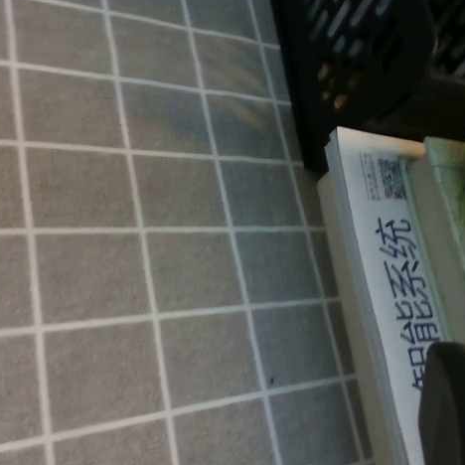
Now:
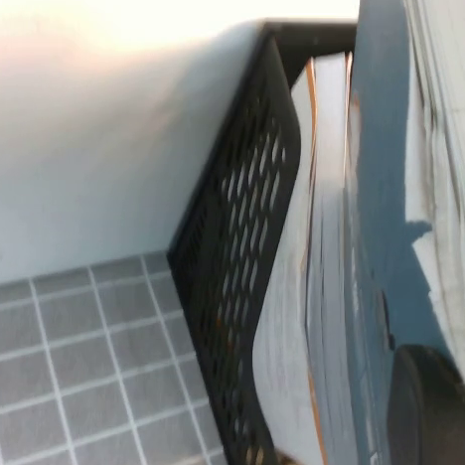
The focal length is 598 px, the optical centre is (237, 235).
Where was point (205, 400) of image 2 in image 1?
[264, 6]
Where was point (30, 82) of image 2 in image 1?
out of view
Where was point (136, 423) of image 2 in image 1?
out of view
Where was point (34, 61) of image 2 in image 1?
out of view
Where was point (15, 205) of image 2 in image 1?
out of view
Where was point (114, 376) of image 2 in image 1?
out of view
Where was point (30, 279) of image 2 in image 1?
out of view
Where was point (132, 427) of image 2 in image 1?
out of view
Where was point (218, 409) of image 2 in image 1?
[284, 11]
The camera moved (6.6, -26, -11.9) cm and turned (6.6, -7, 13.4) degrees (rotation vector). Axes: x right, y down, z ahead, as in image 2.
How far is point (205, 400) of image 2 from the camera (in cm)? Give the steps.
In image 1: (264, 6)
Lens distortion: small
With the camera's turn undone = (264, 6) rotated by (-6.6, 7, -13.4) degrees = (290, 72)
Shift in y = 72 − 400 = -328 px
Pixels from centre = 72 − 235 = -163 px
Depth = (focal length × move down − pixels from centre × move ahead) / shift = (598 × (-26) − (-163) × (-11.9)) / (-328) = (-15548 − 1939.7) / (-328) = -17487.7 / (-328) = 53.3 cm
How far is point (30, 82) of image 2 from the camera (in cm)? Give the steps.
In image 1: out of view, so can't triangulate
Depth by eye ≈ 34.6 cm
